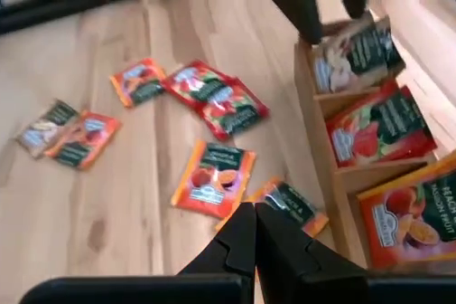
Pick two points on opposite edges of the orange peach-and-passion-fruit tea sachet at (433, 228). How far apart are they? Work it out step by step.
Physical size ≈ 6.2 cm
Edges: (408, 173), (447, 259)
Apparent size = sqrt((447 - 408)^2 + (259 - 173)^2) = 94 px
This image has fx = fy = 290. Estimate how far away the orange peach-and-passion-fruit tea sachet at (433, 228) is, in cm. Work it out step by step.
Depth = focal length * physical size / apparent size = 290 * 6.2 / 94 = 19.1 cm
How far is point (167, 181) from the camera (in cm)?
30.4
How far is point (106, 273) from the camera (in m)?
0.263
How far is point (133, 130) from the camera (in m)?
0.350
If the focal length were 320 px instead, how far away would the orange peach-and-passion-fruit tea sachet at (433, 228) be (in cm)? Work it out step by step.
Depth = focal length * physical size / apparent size = 320 * 6.2 / 94 = 21.1 cm
